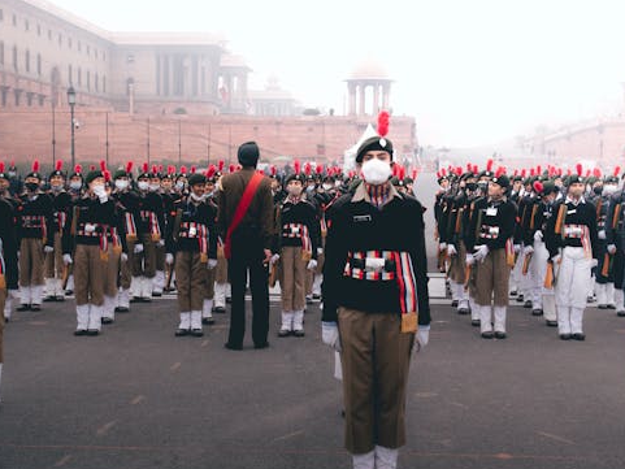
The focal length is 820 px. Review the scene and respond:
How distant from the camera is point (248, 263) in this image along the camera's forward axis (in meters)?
9.35

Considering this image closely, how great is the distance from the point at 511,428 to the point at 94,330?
224 inches

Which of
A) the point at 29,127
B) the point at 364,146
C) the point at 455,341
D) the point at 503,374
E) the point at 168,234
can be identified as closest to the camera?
the point at 364,146

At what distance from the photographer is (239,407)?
696cm

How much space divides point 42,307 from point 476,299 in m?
6.50

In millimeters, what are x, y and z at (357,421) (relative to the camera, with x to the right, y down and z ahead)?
(277, 1140, 4971)

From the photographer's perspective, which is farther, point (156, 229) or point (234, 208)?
point (156, 229)

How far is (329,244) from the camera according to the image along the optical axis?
524 cm

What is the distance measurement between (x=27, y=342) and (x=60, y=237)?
411 cm

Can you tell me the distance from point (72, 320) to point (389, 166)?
7.41 metres

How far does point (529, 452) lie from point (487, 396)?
1505 millimetres

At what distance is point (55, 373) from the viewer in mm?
8191

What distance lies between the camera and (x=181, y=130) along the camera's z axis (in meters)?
68.2

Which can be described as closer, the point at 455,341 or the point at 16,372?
the point at 16,372

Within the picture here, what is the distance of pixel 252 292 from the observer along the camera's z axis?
31.0 ft

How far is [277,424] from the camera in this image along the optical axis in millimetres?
6487

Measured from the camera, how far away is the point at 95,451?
5.86m

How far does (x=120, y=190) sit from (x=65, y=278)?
6.17 ft

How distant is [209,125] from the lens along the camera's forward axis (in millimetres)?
70492

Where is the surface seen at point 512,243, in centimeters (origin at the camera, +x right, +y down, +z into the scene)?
(271, 12, 1101)

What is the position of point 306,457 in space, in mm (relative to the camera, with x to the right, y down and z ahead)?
(-45, 1567, 5730)

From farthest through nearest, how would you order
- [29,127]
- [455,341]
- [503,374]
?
[29,127], [455,341], [503,374]

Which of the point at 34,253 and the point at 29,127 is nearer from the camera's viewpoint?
the point at 34,253
